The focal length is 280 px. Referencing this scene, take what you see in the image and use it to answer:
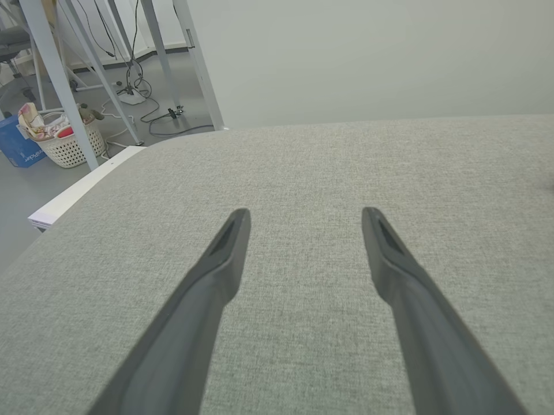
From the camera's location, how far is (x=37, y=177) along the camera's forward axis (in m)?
1.221

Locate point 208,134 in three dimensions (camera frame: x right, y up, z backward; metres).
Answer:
(-0.099, 0.107, -0.412)

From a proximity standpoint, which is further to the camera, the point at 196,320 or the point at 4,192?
the point at 4,192

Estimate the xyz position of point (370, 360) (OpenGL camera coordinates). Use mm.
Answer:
(47, -77, -140)

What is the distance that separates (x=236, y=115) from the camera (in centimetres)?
65.2

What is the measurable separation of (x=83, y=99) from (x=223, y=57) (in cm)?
197.9

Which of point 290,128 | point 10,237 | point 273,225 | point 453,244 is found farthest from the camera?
point 10,237

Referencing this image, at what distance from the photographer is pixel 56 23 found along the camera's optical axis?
1.963 m

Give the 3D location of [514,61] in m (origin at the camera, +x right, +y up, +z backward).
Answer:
(0.407, 0.251, -0.436)

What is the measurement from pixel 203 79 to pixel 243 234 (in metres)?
0.612

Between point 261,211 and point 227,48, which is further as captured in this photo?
point 227,48

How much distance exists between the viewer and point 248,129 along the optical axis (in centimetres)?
39.7

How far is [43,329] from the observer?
19.4 cm

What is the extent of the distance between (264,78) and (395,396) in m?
0.578

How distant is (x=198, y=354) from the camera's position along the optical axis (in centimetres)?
6.6

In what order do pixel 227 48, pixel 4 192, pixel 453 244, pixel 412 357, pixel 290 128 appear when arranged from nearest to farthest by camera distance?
pixel 412 357 < pixel 453 244 < pixel 290 128 < pixel 227 48 < pixel 4 192

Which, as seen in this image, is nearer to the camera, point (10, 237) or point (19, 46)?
point (10, 237)

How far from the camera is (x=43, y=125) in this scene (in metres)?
1.185

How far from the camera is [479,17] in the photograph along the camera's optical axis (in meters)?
0.411

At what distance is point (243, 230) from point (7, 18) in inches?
110.72

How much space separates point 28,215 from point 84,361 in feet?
3.702

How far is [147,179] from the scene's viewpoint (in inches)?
12.72

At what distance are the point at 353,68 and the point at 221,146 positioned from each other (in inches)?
12.88
